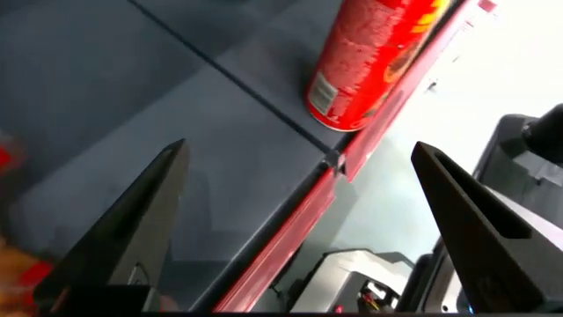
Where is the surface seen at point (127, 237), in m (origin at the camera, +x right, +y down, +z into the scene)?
(-0.041, 0.019, 0.077)

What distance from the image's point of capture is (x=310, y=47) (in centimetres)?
29.8

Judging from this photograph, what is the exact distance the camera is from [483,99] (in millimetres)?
1708

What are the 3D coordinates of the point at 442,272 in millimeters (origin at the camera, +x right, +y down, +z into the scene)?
(233, 155, 419)

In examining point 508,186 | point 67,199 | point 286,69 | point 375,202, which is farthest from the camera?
point 375,202

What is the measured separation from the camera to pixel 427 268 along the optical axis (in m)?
0.471

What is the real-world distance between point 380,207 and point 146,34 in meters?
1.217

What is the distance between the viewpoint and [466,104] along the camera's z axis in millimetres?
1682

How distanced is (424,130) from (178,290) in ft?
5.401

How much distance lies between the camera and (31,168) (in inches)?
7.77

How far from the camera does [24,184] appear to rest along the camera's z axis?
0.629 ft

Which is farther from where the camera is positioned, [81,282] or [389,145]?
[389,145]

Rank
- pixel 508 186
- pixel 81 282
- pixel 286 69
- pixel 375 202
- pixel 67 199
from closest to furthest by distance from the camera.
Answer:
pixel 81 282 < pixel 67 199 < pixel 286 69 < pixel 508 186 < pixel 375 202

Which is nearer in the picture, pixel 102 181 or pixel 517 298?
pixel 517 298

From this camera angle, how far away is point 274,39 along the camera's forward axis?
0.295 metres

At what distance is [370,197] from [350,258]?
17.25 inches

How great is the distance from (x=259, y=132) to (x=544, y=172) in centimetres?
51.0

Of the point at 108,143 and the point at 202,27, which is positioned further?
the point at 202,27

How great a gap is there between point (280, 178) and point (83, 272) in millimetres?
164

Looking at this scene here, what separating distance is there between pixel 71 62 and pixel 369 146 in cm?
27.6

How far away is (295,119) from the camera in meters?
0.254

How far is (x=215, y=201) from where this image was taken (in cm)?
20.8

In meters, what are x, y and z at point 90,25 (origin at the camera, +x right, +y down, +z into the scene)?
(-0.174, -0.127, 0.263)
